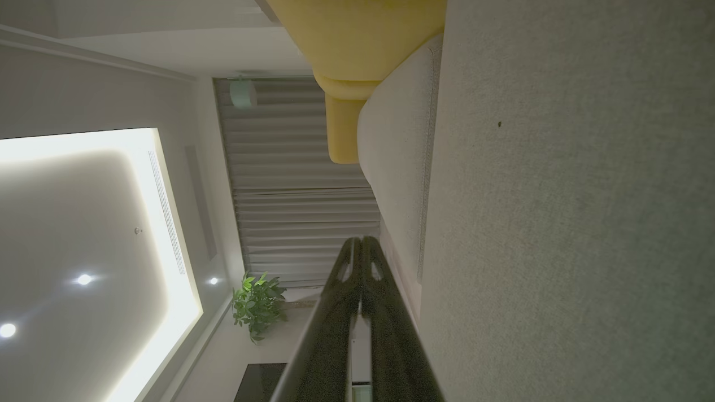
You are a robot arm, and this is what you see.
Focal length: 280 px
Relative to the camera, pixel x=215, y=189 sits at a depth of 379.8 centimeters.
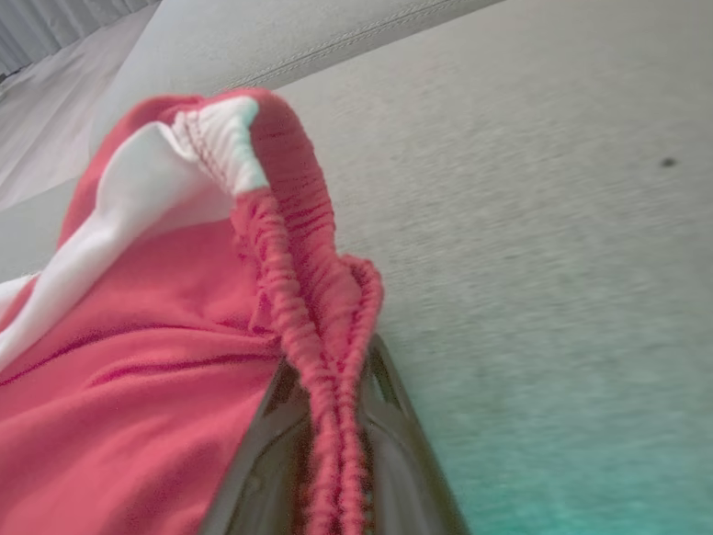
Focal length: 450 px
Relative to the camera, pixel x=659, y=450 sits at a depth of 8.8 centimeters.
